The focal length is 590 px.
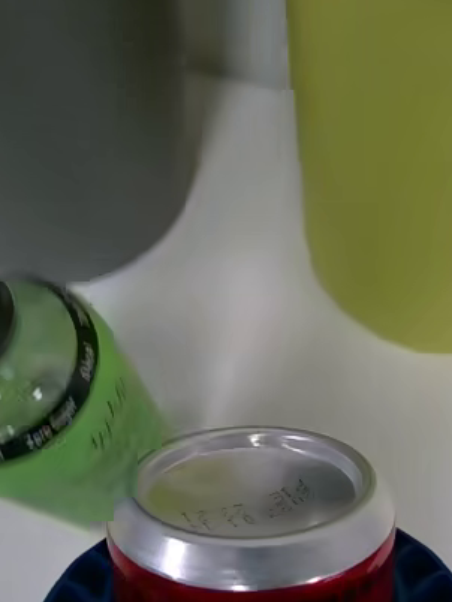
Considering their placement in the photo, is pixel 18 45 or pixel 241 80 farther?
pixel 241 80

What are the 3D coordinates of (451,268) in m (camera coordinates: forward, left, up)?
(0.239, -0.093, 0.013)

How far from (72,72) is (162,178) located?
0.11 metres

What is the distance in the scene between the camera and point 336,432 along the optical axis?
0.31 m

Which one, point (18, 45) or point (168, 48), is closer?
point (18, 45)

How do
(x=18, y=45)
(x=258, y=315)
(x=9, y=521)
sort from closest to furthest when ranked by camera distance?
(x=18, y=45), (x=9, y=521), (x=258, y=315)

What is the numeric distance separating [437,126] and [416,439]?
186 mm

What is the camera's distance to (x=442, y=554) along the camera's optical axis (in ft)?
0.90

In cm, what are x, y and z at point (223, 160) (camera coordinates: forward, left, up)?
(40.4, 0.1, 9.3)

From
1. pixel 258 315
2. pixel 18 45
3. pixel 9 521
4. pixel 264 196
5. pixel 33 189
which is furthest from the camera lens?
pixel 264 196

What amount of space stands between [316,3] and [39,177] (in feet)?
0.48

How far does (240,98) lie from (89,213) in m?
0.17

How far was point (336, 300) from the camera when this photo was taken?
1.117 feet

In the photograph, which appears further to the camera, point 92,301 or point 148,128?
point 92,301

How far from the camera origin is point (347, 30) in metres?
0.17

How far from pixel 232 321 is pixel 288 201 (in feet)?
0.30

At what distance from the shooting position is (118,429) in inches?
6.85

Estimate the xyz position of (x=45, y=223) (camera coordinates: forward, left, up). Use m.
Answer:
(0.302, 0.090, 0.038)

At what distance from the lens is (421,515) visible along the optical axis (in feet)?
0.93

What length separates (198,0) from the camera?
0.40 m

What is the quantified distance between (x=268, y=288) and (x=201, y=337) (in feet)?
0.17

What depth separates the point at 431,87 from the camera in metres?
0.16

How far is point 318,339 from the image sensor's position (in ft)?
1.10
